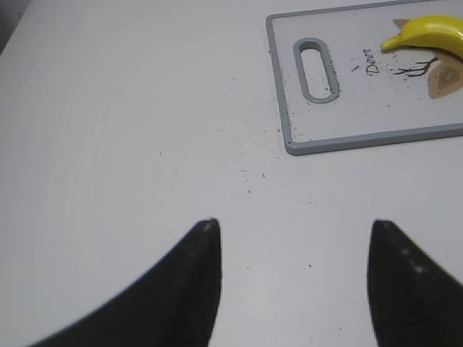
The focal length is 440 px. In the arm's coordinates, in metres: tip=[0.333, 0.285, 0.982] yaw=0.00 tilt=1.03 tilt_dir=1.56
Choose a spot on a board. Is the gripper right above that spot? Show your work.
Board: at (293, 122)
Going straight down, the gripper lands: below the picture
Error right in the picture ≈ 0.006 m
Error up in the picture ≈ 0.242 m
Picture right, in the arm's axes = (cos(yaw), sin(yaw)) = (cos(0.00), sin(0.00)) = (1.000, 0.000)
Picture up, in the arm's axes = (-sin(yaw), cos(yaw)) = (0.000, 1.000)
Move = error right · picture right + error up · picture up = 0.006 · (1.000, 0.000) + 0.242 · (0.000, 1.000) = (0.006, 0.242) m
Goal = tip + move = (0.333, 0.285) + (0.006, 0.242) = (0.339, 0.527) m
Length of the move = √(0.006² + 0.242²) = 0.242 m
Lined up (within 0.02 m)? 0.242 ≥ 0.02, so no
